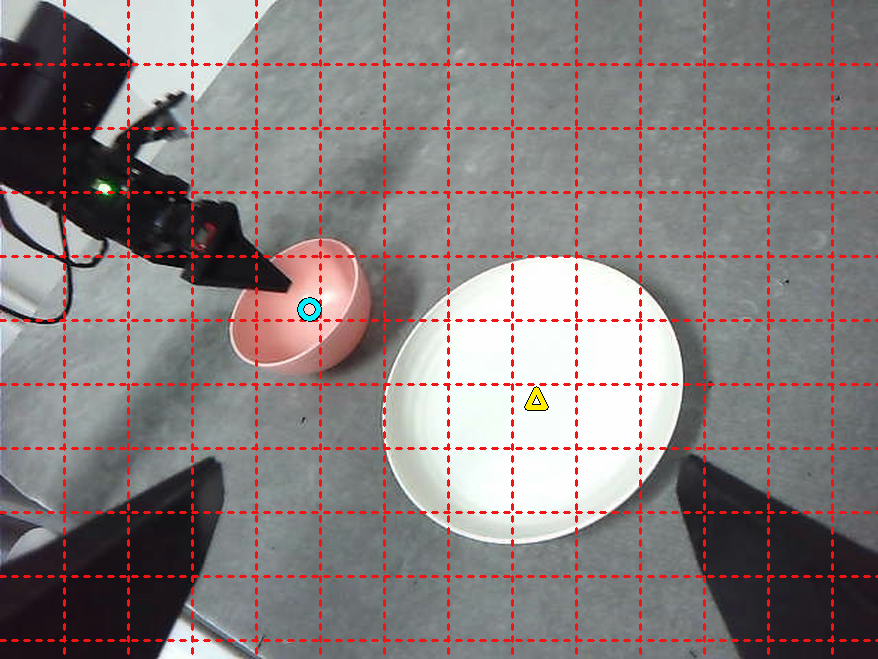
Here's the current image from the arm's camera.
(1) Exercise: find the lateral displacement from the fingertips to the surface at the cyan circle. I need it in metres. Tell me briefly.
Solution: Just about 0.124 metres to the left.
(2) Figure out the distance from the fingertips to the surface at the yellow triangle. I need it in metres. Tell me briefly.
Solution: My estimate: 0.295 metres.
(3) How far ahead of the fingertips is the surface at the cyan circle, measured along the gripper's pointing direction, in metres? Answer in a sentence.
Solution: It's 0.408 metres.
